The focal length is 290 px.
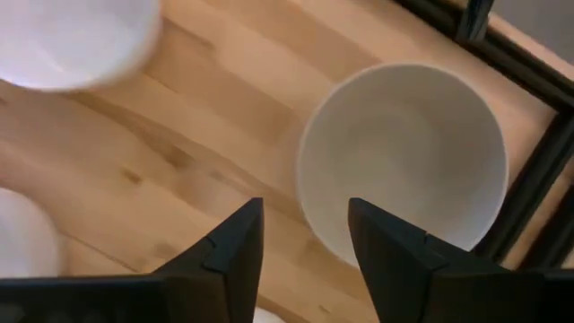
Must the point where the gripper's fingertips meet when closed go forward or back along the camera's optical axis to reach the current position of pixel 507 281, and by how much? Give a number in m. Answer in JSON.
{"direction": "back", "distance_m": 0.066}

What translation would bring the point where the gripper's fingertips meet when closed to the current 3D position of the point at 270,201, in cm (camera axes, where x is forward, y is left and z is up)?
(18.1, 2.6, -2.1)

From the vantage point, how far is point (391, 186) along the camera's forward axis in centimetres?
29.6

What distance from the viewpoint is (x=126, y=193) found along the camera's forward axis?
11.09 inches

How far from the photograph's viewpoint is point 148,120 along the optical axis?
0.910 ft

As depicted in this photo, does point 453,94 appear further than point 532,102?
No

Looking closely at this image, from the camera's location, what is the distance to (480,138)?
242mm

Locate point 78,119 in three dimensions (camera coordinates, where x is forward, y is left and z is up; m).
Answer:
(0.274, 0.197, 0.039)

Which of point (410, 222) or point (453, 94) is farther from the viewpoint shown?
point (410, 222)

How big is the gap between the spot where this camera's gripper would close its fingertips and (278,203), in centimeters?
18.4

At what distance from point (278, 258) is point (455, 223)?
169 mm

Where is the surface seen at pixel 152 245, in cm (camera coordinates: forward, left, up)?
(28.7, 13.2, -8.3)

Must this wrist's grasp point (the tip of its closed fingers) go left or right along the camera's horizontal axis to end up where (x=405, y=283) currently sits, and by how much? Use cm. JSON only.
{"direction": "right", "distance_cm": 1.8}

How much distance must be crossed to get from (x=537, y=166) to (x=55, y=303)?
38.7 cm

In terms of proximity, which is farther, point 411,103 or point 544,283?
point 411,103

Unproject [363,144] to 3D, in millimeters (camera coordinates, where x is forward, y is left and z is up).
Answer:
(291, -77, 16)

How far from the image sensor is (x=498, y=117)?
0.297m

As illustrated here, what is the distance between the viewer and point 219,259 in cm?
6.1

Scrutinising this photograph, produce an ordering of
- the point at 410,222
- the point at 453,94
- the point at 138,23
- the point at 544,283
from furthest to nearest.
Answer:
the point at 410,222 > the point at 138,23 > the point at 453,94 > the point at 544,283

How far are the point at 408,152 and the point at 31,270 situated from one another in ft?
1.191

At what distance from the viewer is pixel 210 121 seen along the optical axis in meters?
0.281

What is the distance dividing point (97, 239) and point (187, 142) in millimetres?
131

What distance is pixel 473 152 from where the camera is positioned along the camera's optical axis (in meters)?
0.251

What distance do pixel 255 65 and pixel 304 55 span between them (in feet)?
0.159

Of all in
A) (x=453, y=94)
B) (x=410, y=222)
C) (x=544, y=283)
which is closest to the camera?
(x=544, y=283)

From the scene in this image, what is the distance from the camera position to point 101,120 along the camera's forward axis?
275 mm

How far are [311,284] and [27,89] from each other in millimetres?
332
